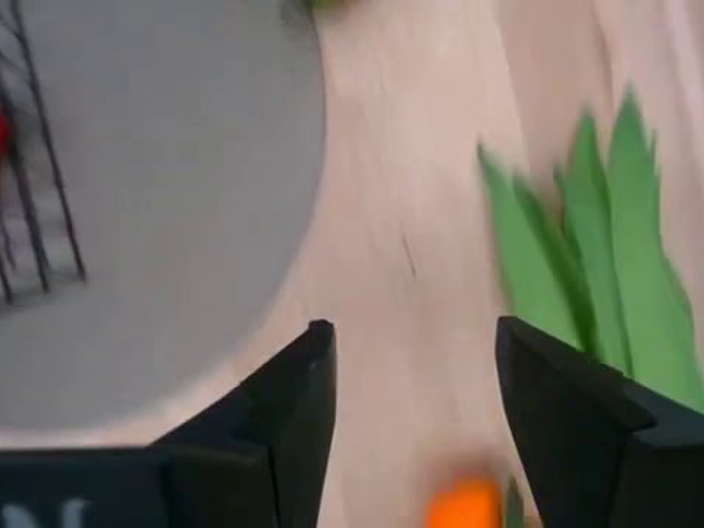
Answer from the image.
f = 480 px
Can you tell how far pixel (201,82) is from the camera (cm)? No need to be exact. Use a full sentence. Seen from the camera, pixel (201,82) lies at a depth of 28 cm.
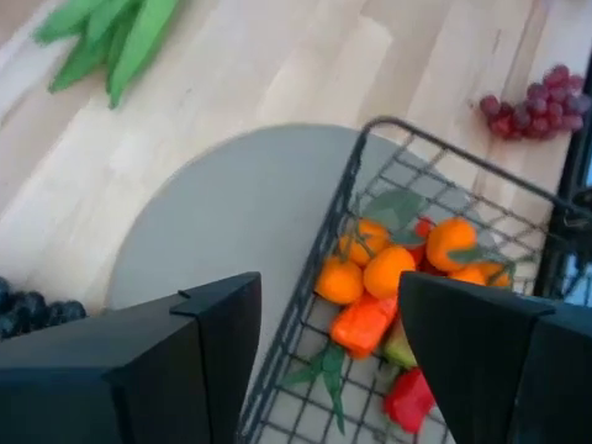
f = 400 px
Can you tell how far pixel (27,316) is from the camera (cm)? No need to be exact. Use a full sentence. Seen from the camera, pixel (27,316) lies at a depth of 28 cm.
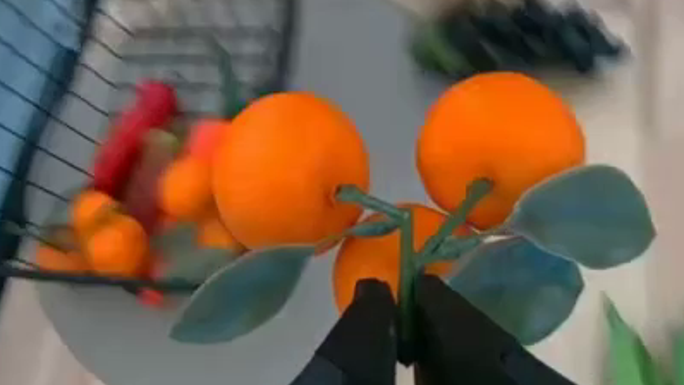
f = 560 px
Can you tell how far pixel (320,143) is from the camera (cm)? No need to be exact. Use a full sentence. Seen from the camera, pixel (320,143) lies at a depth of 14 cm.
